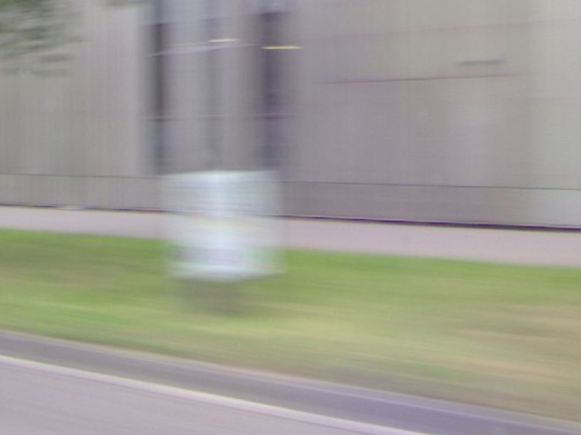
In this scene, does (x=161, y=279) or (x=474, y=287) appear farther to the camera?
(x=161, y=279)

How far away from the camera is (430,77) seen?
13.8 m

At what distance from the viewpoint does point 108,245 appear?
1249cm

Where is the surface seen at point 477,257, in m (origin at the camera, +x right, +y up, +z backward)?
(2.28, -0.46, -10.69)

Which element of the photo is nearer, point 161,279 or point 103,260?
point 161,279

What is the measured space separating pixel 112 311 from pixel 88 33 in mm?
11424

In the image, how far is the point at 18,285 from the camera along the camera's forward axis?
29.2ft

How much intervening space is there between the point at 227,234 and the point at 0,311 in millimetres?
1975

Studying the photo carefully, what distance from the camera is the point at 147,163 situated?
17.5 meters

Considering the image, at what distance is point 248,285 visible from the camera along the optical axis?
29.9ft

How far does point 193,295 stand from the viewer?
7412mm

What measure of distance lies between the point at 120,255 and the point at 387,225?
445 centimetres

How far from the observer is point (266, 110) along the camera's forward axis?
1598 centimetres

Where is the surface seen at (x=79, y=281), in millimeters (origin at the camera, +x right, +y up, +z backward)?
(-2266, -653, -9871)

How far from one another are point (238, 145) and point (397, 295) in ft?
27.3

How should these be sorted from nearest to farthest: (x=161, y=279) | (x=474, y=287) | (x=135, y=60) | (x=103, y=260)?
1. (x=474, y=287)
2. (x=161, y=279)
3. (x=103, y=260)
4. (x=135, y=60)

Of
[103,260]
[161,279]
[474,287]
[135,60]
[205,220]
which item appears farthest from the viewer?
[135,60]

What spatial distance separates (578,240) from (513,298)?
3.98 meters

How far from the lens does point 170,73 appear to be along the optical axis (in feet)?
57.8

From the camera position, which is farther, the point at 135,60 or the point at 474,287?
the point at 135,60

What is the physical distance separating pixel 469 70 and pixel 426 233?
8.39 ft

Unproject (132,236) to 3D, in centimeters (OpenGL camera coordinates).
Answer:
(-224, -24, -1289)

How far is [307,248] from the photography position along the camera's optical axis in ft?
36.3
